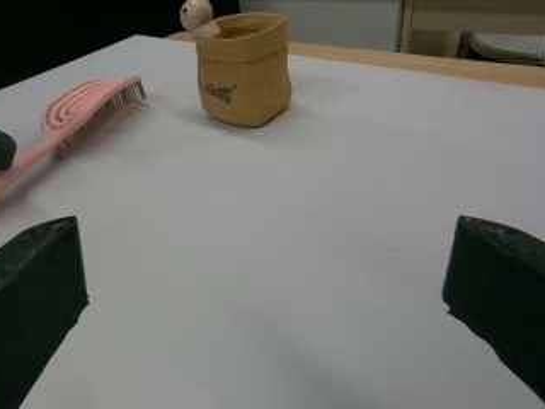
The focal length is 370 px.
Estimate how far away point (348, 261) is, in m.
0.19
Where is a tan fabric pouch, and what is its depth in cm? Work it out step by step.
Location: (244, 70)
Opposite edges: (197, 72), (286, 68)
Size in pixels = √((286 − 197)² + (72 − 68)²) = 89 px
True size ≈ 7.6 cm
Distance = focal length × true size / size in pixels = 370 × 7.6 / 89 = 31.6 cm
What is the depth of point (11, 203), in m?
0.29
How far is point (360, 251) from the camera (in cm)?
19.8
